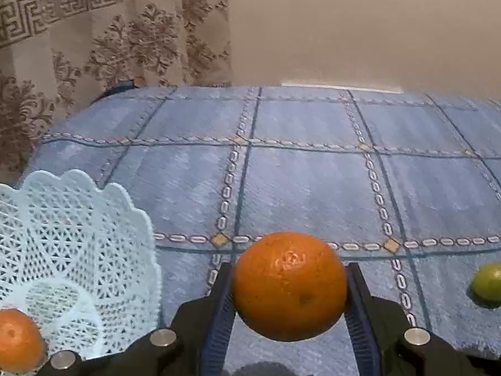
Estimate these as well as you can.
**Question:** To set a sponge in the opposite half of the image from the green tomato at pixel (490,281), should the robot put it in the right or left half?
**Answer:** left

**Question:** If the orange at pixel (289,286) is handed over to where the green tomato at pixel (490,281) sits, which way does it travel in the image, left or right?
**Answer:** right

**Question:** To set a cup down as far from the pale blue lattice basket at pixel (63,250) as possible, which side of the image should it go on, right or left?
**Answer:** right

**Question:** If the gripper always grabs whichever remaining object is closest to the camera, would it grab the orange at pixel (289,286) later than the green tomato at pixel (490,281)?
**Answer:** no

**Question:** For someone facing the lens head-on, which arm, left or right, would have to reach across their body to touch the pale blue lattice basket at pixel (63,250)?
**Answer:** left

